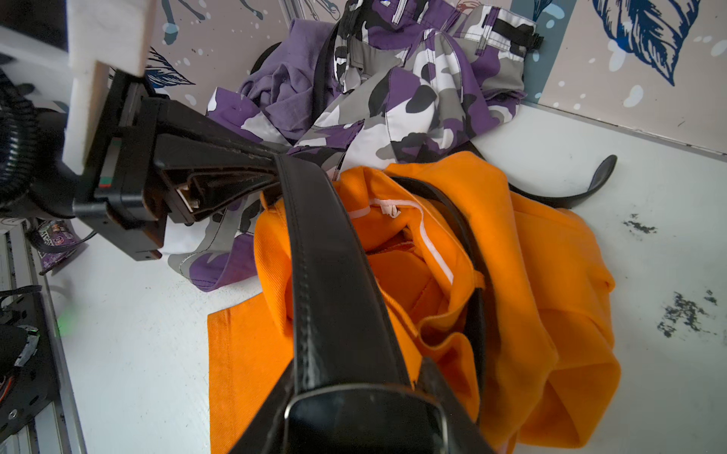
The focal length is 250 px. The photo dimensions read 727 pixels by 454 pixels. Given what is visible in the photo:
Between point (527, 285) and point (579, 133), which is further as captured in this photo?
point (579, 133)

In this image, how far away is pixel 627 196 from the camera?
31.2 cm

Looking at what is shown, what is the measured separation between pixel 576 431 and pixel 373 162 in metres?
0.288

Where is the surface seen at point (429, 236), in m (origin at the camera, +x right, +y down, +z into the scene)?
(0.055, 0.009, 0.207)

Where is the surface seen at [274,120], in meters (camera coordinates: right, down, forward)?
(-0.147, -0.163, 0.429)

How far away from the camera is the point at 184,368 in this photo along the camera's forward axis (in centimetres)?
30.2

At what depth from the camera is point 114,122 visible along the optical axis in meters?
0.140

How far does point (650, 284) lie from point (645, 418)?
0.394ft

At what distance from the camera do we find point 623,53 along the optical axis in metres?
0.346

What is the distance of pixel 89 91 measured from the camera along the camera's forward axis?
0.105 metres

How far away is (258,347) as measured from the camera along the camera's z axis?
296 mm

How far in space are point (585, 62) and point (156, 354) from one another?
2.300ft

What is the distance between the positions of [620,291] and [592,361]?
0.449ft

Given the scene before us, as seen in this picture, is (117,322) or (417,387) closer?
(417,387)

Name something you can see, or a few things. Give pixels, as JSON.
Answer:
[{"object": "belt", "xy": [326, 256]}]

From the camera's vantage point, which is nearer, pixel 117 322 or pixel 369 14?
pixel 117 322

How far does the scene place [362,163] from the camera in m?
0.321

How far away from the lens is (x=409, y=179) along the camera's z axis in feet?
0.801
